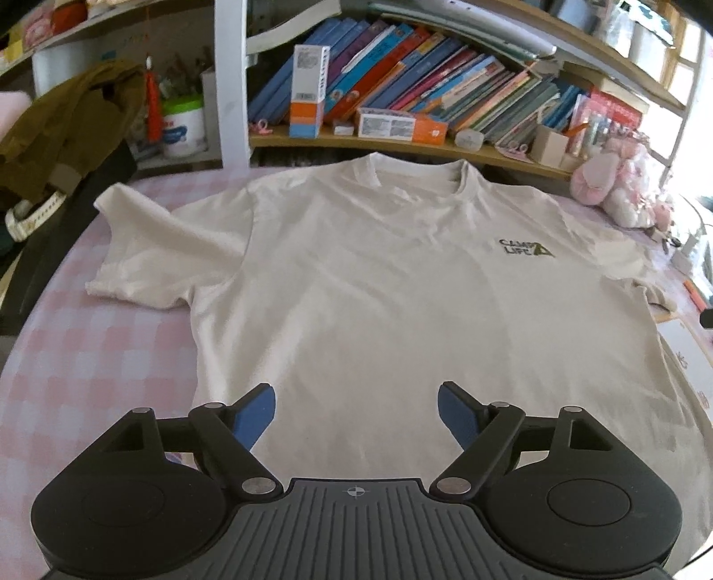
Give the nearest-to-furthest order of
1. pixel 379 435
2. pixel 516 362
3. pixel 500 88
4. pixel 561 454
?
1. pixel 561 454
2. pixel 379 435
3. pixel 516 362
4. pixel 500 88

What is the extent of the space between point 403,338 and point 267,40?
0.442 meters

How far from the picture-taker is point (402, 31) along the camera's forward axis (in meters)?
0.388

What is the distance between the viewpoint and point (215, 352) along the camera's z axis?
0.720ft

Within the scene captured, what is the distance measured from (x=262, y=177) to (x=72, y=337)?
0.304 meters

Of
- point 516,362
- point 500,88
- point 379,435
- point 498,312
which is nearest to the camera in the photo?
point 379,435

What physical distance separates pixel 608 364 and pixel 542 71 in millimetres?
595

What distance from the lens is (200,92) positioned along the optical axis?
47.9 cm

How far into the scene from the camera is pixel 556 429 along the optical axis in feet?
0.247

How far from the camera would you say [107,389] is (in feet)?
0.612

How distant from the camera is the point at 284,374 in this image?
0.712 feet

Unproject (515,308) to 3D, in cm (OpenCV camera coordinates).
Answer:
(14.7, 0.2, 28.5)

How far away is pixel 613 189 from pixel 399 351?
58.0 centimetres

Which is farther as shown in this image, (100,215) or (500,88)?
(500,88)

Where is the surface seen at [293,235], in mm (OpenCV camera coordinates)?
(-65, -73, 328)

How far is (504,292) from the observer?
300 millimetres

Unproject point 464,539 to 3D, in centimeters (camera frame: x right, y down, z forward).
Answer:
(1.8, 3.9, 4.4)

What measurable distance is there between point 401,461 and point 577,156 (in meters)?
0.678

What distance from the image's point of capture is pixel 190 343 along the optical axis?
0.226m

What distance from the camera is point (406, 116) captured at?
45.9 centimetres

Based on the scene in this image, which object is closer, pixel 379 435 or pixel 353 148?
pixel 379 435

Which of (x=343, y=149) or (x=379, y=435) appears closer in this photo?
(x=379, y=435)

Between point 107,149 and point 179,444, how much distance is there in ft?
1.446
